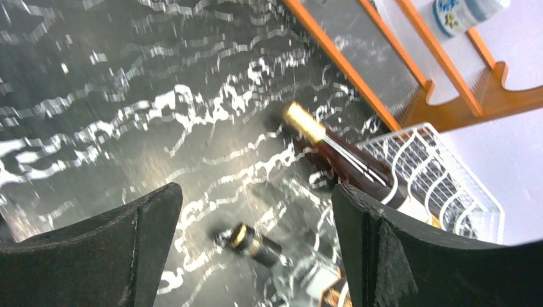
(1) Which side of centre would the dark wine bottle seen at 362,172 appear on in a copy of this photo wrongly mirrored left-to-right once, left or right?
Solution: left
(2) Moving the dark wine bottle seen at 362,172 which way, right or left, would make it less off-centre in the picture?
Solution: left
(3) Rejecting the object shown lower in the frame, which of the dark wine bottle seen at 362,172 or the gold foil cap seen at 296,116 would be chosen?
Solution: the gold foil cap
